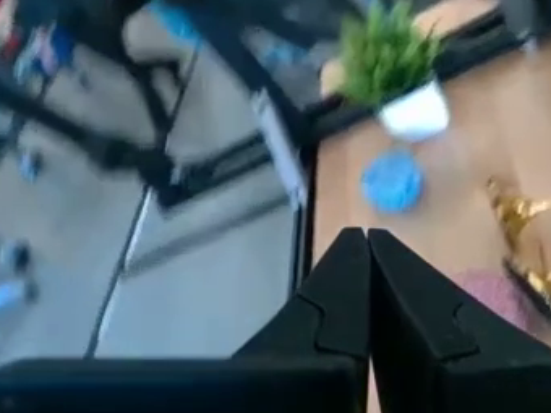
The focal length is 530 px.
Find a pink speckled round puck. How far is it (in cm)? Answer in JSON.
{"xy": [486, 284], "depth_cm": 39.9}
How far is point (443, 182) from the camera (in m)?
0.552
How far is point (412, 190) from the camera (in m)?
0.538
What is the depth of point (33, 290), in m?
2.933
